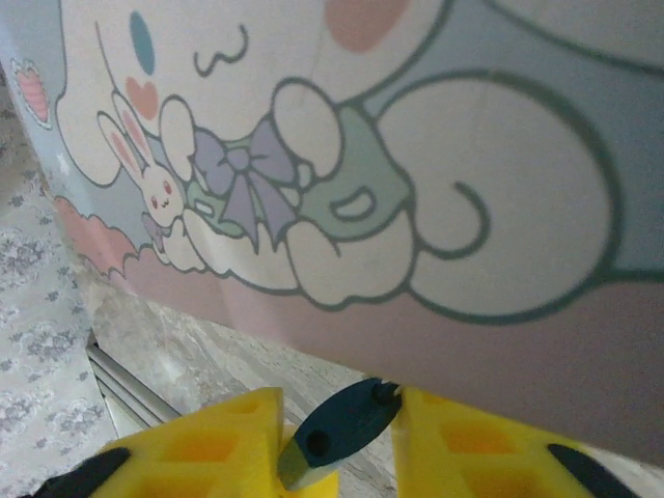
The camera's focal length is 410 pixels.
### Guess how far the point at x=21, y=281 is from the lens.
~45.1 centimeters

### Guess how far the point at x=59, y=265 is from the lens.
~47.8 centimeters

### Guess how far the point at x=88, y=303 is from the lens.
~42.2 centimeters

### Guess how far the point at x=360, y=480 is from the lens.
~19.6 centimeters

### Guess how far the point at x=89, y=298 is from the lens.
~41.1 centimeters

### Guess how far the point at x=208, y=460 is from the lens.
~7.2 centimeters

